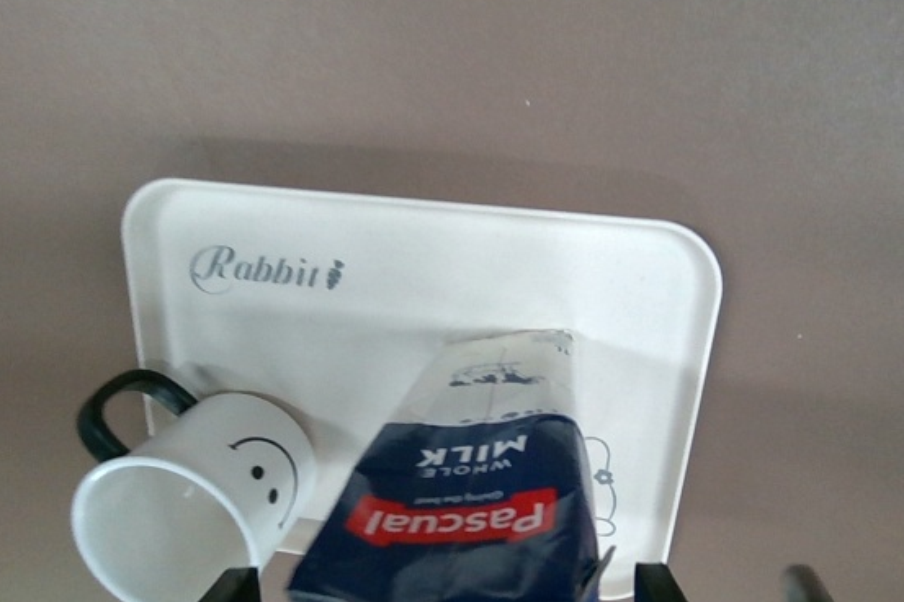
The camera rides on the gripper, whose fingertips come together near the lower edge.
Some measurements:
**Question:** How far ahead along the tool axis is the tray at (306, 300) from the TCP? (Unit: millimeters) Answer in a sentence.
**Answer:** Counting only the direction the gripper points, the tray is ahead of the jaw tips by 179 mm.

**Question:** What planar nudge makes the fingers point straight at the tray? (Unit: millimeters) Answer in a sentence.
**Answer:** In the plane at right angles to the fingers, the tool must move to align with the tray by 84 mm left and 63 mm up.

